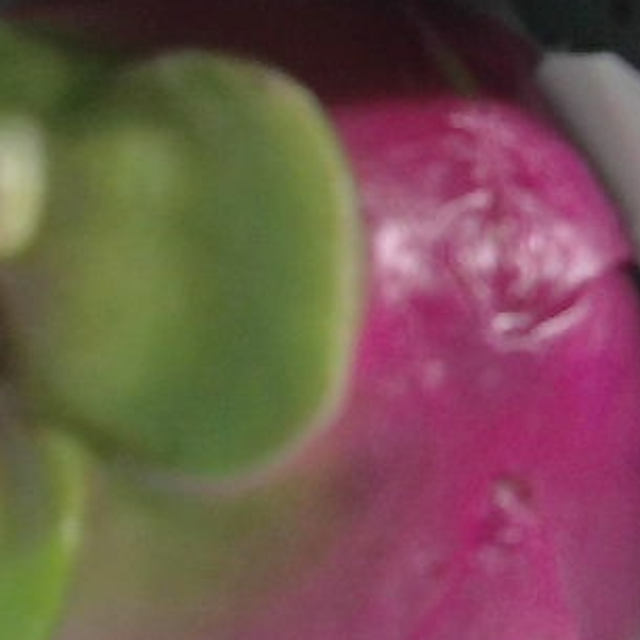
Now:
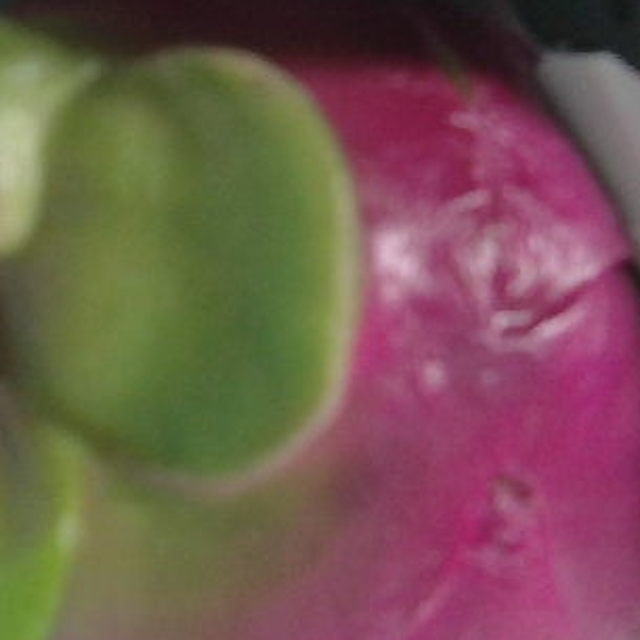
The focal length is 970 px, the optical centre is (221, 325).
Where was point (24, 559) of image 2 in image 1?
moved
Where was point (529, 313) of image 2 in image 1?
moved
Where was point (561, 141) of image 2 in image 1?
moved
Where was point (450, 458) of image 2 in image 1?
moved
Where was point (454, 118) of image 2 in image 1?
moved
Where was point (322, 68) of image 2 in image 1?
moved
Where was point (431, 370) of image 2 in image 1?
moved
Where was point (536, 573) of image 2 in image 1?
moved
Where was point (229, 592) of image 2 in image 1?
moved
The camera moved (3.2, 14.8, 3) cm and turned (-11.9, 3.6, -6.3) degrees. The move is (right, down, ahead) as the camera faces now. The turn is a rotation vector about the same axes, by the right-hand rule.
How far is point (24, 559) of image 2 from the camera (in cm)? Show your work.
Same point in image 1: it moved, so can't triangulate
Depth ≈ 7.6 cm
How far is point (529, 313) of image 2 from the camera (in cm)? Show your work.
Same point in image 1: it moved, so can't triangulate
Depth ≈ 8.0 cm
